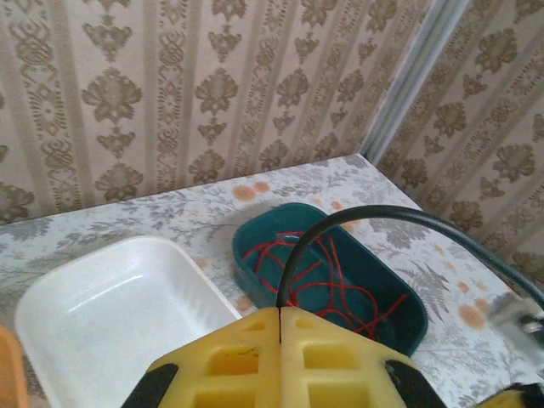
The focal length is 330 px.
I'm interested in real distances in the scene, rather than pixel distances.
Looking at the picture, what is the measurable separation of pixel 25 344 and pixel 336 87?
0.572 meters

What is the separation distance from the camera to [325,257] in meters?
0.499

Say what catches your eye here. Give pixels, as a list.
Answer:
- red cable (336, 280)
- black cable (374, 211)
- teal tub (246, 263)

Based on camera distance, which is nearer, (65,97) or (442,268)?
(65,97)

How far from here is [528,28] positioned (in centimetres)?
52.2

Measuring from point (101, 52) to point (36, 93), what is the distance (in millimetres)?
83

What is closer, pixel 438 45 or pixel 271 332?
pixel 271 332

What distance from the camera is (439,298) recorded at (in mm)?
513

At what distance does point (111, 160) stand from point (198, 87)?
157 mm

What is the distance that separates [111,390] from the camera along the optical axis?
0.316 meters

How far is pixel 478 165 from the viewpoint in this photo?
2.056 feet

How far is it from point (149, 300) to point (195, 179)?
0.242 m

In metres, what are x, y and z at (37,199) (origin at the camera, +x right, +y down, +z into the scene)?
(-0.316, -0.007, 0.436)

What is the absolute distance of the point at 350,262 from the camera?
47.4cm

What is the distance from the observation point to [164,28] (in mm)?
381

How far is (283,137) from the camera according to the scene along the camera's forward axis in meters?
0.625

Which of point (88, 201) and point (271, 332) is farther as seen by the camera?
point (88, 201)

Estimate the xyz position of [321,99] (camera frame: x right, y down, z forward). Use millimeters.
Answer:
(86, -195, 611)
